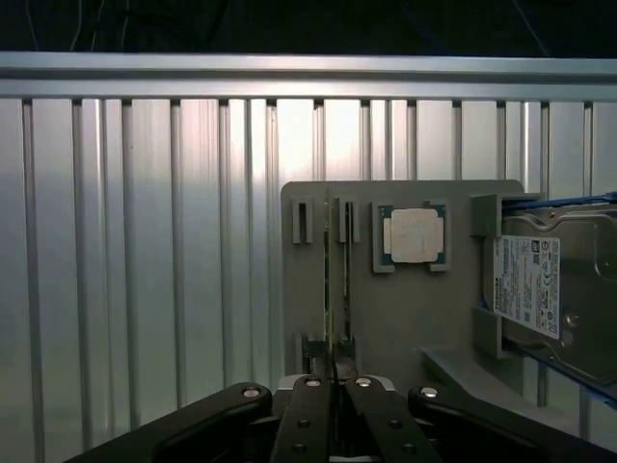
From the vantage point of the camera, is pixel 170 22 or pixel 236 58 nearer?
pixel 236 58

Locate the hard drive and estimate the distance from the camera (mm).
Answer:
[554,288], 230 mm

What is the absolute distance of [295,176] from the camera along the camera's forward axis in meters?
0.321

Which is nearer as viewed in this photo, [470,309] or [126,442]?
[126,442]

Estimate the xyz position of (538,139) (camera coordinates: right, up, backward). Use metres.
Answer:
(0.204, 0.085, -0.332)

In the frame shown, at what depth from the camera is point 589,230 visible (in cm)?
20.4

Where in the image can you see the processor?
(412, 237)

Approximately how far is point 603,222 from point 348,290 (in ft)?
0.568

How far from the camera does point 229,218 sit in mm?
320

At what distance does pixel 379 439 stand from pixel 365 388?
0.092ft

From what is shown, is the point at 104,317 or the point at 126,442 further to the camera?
the point at 104,317

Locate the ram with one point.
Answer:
(329, 279)

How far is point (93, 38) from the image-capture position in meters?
1.134

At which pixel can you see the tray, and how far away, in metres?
(404, 317), 0.319 metres

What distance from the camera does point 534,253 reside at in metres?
0.248

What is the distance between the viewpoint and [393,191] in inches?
12.52

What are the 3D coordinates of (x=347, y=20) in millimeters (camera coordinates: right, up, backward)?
(121, 648, -1133)

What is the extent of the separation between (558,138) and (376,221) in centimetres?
18.5

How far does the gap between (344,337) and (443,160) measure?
0.566 feet

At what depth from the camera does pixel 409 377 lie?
321 millimetres

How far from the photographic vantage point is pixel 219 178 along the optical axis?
0.321 meters
